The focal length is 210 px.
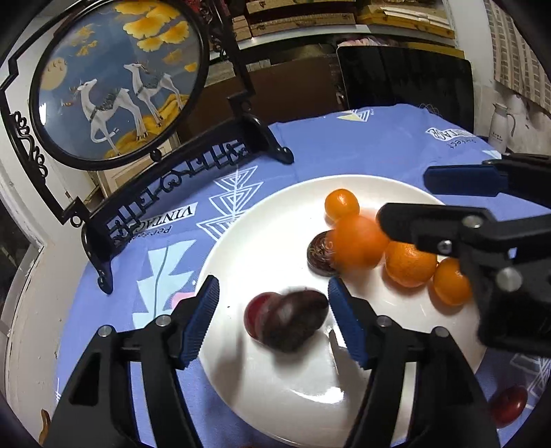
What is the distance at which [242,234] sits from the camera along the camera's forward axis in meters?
0.217

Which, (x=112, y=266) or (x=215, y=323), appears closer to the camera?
(x=215, y=323)

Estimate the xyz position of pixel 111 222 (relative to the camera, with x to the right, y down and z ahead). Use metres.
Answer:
(-0.274, -0.006, 0.284)

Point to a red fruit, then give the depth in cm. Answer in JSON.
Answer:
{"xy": [255, 315], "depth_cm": 13.4}

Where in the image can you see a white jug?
[500, 124]

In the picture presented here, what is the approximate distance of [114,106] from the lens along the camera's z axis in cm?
20.6

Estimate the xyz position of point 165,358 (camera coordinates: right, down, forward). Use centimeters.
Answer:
(-3.6, 4.4, 5.4)

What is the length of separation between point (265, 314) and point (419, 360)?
92mm

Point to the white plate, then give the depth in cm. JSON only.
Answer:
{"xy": [276, 386], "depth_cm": 12.1}

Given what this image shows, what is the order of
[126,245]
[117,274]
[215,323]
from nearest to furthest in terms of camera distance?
[215,323] → [117,274] → [126,245]

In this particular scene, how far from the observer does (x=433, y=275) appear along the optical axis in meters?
0.130

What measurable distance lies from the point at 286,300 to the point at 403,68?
1.199 meters

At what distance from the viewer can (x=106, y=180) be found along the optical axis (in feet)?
3.245

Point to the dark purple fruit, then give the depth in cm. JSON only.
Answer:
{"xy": [292, 320], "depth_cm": 11.4}

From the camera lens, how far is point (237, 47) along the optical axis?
0.260 meters

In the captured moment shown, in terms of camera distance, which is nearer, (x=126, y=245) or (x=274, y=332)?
(x=274, y=332)

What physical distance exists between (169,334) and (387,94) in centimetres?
118.4

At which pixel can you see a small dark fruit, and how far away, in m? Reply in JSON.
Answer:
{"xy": [320, 255], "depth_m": 0.174}

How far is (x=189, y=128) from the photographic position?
96.3 centimetres

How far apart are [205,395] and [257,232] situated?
0.560 feet

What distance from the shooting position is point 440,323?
11.6 cm

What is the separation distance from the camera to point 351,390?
0.108 meters
